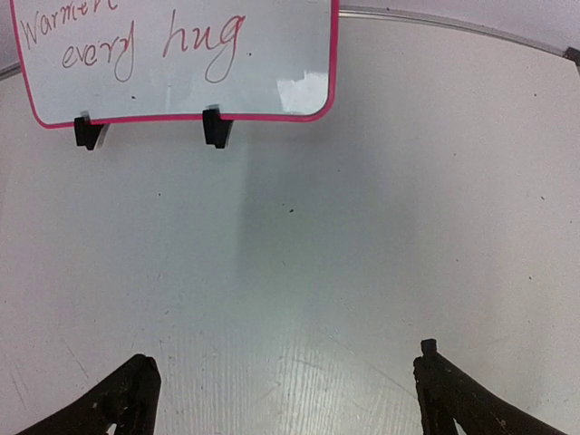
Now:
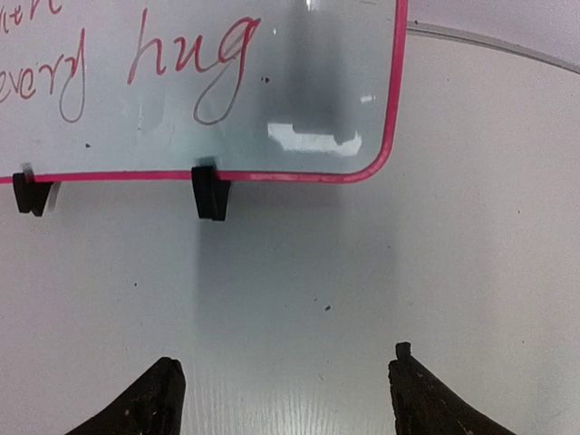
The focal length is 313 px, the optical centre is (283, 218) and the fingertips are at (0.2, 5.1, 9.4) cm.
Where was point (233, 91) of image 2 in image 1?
[229, 61]
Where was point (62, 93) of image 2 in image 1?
[117, 62]
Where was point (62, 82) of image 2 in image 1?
[117, 54]
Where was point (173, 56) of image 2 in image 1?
[192, 39]
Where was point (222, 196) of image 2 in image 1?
[223, 131]
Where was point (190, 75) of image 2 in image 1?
[203, 51]
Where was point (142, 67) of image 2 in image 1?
[172, 46]
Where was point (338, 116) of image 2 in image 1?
[298, 77]
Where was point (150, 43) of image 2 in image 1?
[178, 31]
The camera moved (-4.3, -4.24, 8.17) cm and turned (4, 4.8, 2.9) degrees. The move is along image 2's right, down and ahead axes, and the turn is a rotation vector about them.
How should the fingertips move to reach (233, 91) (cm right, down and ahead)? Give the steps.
In image 1: (229, 61)
Lens distortion: too large to triangulate
Estimated depth ~ 15.3 cm
Right of the camera ~ -2.6 cm
Down from the camera ~ -6.6 cm
Offset = (right, down, depth) - fingertips = (-2.6, -6.6, 15.3) - (0.2, 5.1, 9.4) = (-2.8, -11.7, 5.9) cm
Between the fingers? no
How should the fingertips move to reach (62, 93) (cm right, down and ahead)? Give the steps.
In image 1: (117, 62)
Lens distortion: too large to triangulate
Estimated depth ~ 15.3 cm
Right of the camera ~ -14.0 cm
Down from the camera ~ -7.9 cm
Offset = (right, down, depth) - fingertips = (-14.0, -7.9, 15.3) - (0.2, 5.1, 9.4) = (-14.2, -13.0, 5.9) cm
Between the fingers? no
